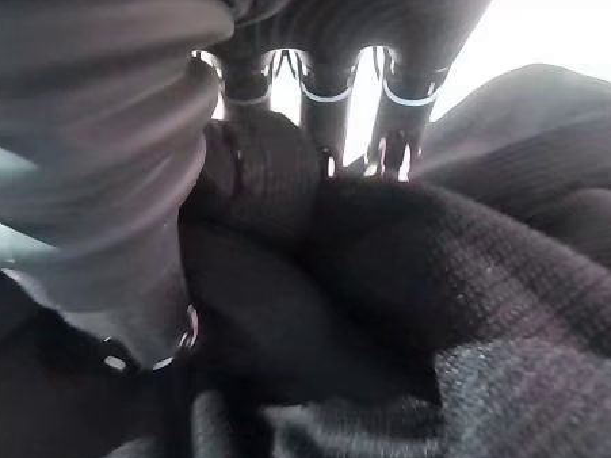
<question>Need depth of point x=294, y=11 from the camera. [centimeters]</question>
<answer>9.3 cm</answer>
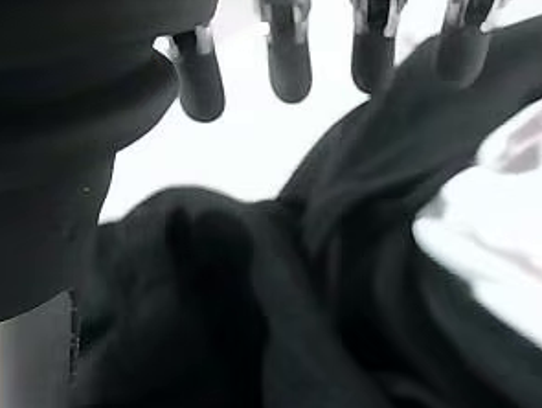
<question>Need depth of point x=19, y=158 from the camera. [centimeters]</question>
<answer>5.5 cm</answer>
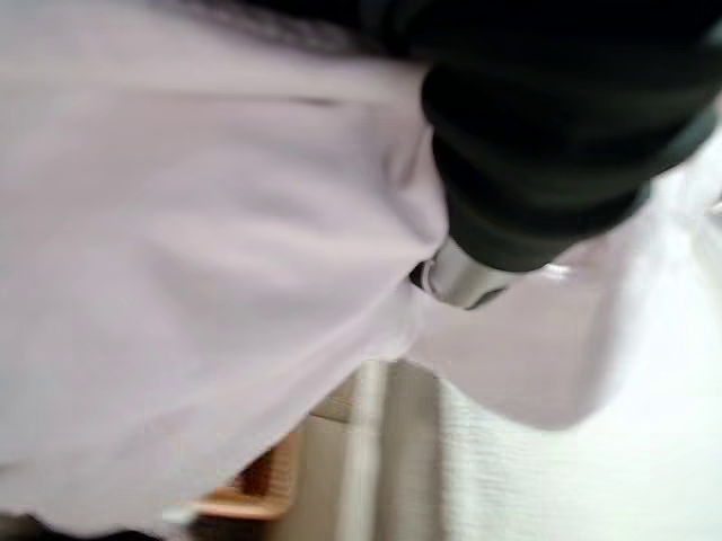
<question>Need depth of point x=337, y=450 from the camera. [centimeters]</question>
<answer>46.9 cm</answer>
